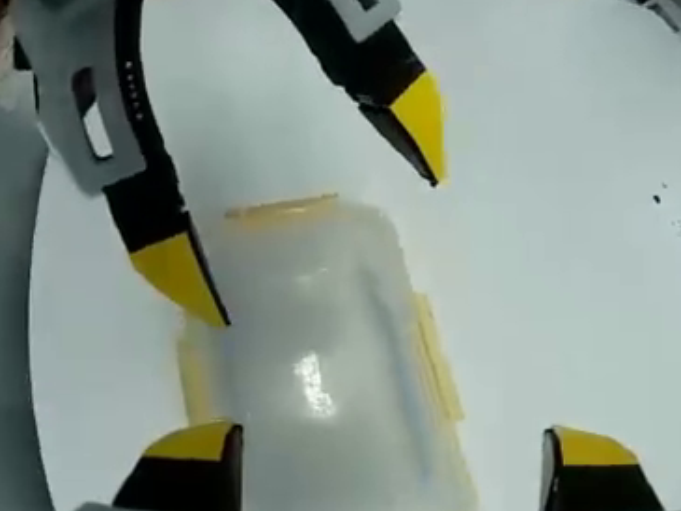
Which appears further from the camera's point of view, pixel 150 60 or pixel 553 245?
pixel 150 60

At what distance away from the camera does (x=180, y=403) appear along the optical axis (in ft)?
0.718

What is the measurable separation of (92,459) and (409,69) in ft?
0.931

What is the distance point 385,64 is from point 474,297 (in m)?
0.186

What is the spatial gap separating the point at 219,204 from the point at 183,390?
13.5 cm

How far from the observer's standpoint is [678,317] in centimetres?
25.5

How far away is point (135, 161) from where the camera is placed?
3.89 inches

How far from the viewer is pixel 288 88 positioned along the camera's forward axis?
0.338 meters

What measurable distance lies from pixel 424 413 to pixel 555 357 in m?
0.104

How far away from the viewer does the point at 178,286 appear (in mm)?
126

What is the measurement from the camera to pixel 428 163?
14.5cm

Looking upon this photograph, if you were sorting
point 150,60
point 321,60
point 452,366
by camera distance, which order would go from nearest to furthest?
1. point 321,60
2. point 452,366
3. point 150,60

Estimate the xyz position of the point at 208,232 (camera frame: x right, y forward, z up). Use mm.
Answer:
(-95, 270, 16)

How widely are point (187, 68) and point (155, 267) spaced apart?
1.043ft

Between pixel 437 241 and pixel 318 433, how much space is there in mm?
155

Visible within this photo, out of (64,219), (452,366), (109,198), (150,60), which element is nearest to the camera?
(109,198)

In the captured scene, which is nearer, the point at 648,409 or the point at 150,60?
the point at 648,409

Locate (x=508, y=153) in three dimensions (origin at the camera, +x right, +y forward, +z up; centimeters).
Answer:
(14.8, 31.9, 9.1)

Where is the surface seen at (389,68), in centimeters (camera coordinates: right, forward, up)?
(1.5, 11.8, 6.2)

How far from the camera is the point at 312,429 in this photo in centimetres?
21.7

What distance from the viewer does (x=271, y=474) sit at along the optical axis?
8.03 inches

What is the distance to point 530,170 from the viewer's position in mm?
313
